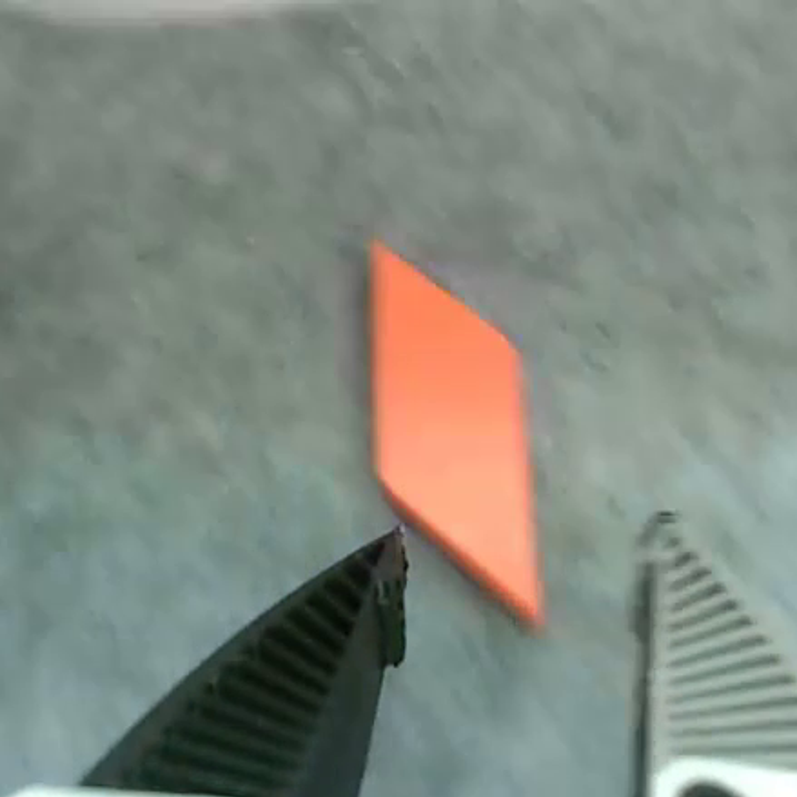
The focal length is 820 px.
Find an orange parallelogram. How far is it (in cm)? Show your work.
Position in the image: (451, 429)
Opposite edges: (371, 441), (527, 427)
Apparent size = √((527 - 371)² + (441 - 427)²) = 157 px
True size ≈ 2.8 cm
Distance from the camera = focal length × true size / apparent size = 820 × 2.8 / 157 = 14.6 cm
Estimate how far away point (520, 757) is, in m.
0.13
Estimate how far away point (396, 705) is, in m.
0.14
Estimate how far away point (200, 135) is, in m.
0.18
